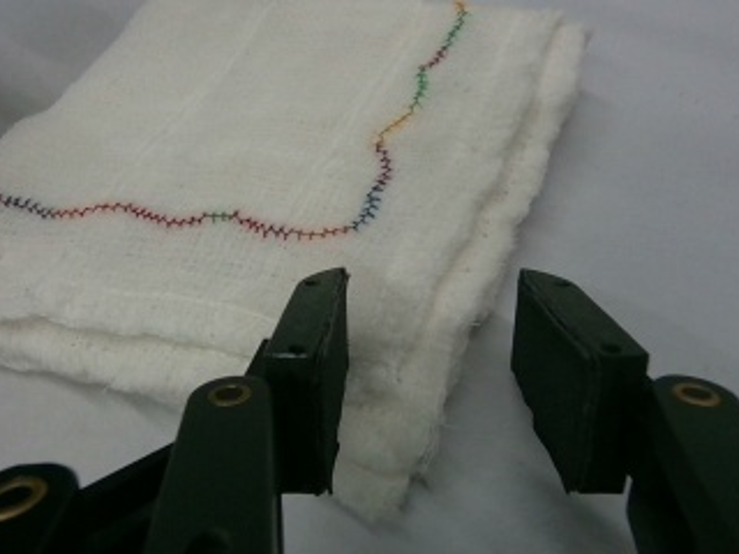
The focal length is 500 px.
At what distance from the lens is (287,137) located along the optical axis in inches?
5.50

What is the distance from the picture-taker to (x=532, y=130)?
0.134m

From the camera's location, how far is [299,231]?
0.110 metres

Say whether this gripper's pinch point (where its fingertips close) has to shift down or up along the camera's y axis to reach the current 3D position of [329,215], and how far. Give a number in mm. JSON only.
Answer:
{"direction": "up", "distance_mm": 21}

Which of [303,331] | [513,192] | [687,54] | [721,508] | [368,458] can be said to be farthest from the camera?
[687,54]

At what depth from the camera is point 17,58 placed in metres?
0.200

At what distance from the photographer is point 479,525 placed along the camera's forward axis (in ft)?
0.327

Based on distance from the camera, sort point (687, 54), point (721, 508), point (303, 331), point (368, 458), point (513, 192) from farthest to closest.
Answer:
1. point (687, 54)
2. point (513, 192)
3. point (368, 458)
4. point (303, 331)
5. point (721, 508)

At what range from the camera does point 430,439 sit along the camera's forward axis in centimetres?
10.5

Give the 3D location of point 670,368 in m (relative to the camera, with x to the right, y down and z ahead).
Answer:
(0.066, 0.020, 0.107)

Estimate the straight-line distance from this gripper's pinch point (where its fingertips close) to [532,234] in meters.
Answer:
0.037

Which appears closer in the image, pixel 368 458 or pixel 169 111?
pixel 368 458

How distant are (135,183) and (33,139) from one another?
33 millimetres

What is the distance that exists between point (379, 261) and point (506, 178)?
4.1cm

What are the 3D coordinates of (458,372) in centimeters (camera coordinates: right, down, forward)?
(2.0, 2.2, 11.3)

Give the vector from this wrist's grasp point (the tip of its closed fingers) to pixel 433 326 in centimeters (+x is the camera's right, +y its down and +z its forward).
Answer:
(0.1, 0.5, 0.1)

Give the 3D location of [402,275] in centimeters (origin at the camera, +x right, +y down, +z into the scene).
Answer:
(0.8, 0.0, 11.6)

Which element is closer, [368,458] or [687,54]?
[368,458]

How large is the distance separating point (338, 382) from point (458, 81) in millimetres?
97

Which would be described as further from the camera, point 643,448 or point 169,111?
point 169,111

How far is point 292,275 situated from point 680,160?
108 millimetres

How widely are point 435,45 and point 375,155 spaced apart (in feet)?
0.140

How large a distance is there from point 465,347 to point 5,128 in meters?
0.178

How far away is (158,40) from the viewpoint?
16.8cm

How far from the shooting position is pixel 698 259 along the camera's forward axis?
0.117m

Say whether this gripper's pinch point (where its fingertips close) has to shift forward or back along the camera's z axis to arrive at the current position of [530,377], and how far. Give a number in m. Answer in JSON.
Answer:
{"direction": "back", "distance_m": 0.027}

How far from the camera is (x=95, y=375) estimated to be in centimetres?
12.2
